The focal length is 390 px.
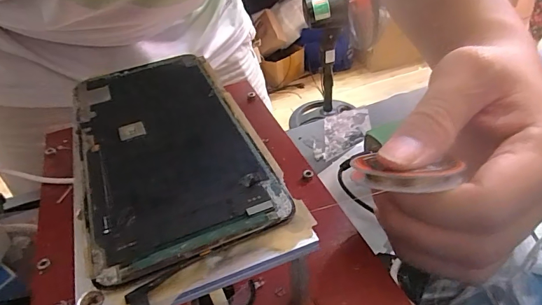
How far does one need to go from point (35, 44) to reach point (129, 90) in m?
0.276

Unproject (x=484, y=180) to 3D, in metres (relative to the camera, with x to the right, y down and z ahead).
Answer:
(0.086, 0.011, 0.159)

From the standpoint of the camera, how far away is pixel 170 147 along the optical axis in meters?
0.176

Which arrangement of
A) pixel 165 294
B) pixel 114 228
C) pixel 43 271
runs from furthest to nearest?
pixel 43 271 → pixel 114 228 → pixel 165 294

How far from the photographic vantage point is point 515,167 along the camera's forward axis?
15.6cm

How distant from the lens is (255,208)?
0.473ft

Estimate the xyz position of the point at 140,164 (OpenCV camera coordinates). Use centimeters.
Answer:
(-5.6, 0.5, 16.8)

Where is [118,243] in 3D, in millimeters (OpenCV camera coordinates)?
(-53, 32, 137)

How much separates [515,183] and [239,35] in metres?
0.482

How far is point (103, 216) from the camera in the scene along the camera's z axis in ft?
0.483

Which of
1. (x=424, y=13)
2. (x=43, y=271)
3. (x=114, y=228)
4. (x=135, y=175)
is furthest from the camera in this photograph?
(x=424, y=13)

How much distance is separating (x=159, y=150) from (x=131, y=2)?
7.02 inches

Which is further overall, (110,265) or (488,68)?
(488,68)

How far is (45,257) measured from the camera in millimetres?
201

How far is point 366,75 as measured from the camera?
201.4 cm

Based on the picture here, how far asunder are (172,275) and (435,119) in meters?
0.128

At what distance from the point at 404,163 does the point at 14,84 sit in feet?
1.446

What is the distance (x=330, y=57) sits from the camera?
146.8 centimetres

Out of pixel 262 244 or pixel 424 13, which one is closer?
pixel 262 244

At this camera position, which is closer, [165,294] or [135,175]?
[165,294]

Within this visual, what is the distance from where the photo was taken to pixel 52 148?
27.3 centimetres

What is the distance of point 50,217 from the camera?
226 mm
